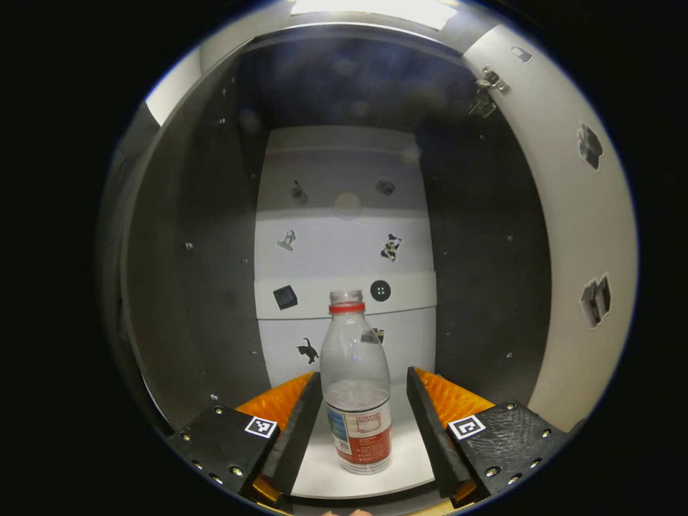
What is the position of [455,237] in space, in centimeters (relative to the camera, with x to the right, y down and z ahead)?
(16.5, -3.5, 31.0)

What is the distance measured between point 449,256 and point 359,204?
17.6cm

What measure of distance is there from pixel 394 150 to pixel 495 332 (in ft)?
1.281

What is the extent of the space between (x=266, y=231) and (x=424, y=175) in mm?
303

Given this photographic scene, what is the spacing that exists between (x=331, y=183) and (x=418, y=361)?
15.40 inches

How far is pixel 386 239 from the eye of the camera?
0.378 metres

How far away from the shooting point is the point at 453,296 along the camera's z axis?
0.321 meters

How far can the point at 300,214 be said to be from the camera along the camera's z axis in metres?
0.357

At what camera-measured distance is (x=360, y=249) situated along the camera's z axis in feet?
1.209

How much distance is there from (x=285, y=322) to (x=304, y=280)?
82 millimetres

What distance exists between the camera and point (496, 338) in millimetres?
214

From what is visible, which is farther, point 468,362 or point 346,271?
point 346,271

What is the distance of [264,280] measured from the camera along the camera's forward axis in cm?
33.6

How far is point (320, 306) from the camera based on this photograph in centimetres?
34.7

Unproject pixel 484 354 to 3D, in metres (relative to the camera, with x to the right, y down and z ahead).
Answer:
(0.180, 0.143, 0.231)

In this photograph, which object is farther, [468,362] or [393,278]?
[393,278]

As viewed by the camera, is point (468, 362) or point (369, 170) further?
point (369, 170)

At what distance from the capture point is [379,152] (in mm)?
385

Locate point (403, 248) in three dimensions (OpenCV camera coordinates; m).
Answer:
(0.103, -0.019, 0.382)

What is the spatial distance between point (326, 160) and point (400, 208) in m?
0.166

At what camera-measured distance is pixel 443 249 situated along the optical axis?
0.345 meters
